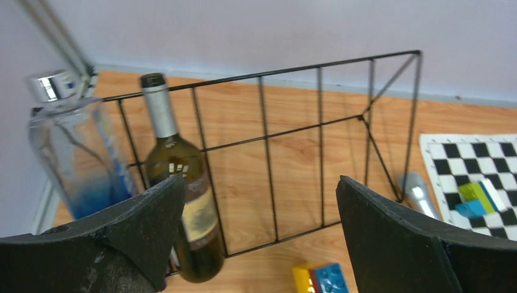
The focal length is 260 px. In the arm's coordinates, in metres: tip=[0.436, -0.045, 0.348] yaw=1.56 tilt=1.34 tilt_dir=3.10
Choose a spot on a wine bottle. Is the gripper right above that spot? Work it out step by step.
Wine bottle: at (175, 157)
Spot straight below the gripper: (237, 243)
Error right in the image ≈ -0.084 m
Error up in the image ≈ 0.076 m
Image right, in the arm's axes = (cos(yaw), sin(yaw)) = (cos(1.56), sin(1.56)) = (0.011, 1.000)
Image up, in the arm's axes = (-sin(yaw), cos(yaw)) = (-1.000, 0.011)
Move = error right × image right + error up × image up = -0.084 × (0.011, 1.000) + 0.076 × (-1.000, 0.011) = (-0.077, -0.083) m
Goal = tip + move = (0.436, -0.045) + (-0.077, -0.083) = (0.359, -0.128) m
Distance to move = √((-0.077)² + (-0.083)²) = 0.113 m
Lined up (within 0.02 m)? 0.113 ≥ 0.02, so no
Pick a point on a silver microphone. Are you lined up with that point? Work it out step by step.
Silver microphone: at (417, 196)
Spot straight below the gripper: (237, 243)
Error right in the image ≈ 0.327 m
Error up in the image ≈ 0.084 m
Image right, in the arm's axes = (cos(yaw), sin(yaw)) = (cos(1.56), sin(1.56)) = (0.011, 1.000)
Image up, in the arm's axes = (-sin(yaw), cos(yaw)) = (-1.000, 0.011)
Move = error right × image right + error up × image up = 0.327 × (0.011, 1.000) + 0.084 × (-1.000, 0.011) = (-0.080, 0.328) m
Goal = tip + move = (0.436, -0.045) + (-0.080, 0.328) = (0.356, 0.283) m
Distance to move = √((-0.080)² + 0.328²) = 0.338 m
Lined up (within 0.02 m)? 0.338 ≥ 0.02, so no
